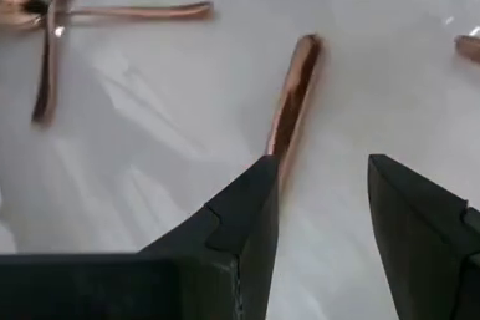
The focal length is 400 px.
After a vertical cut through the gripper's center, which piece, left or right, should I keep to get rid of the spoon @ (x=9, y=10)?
Right

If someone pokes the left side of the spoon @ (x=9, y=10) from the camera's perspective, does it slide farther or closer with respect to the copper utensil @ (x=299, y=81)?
Closer

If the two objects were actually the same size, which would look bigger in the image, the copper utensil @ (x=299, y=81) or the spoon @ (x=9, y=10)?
The copper utensil

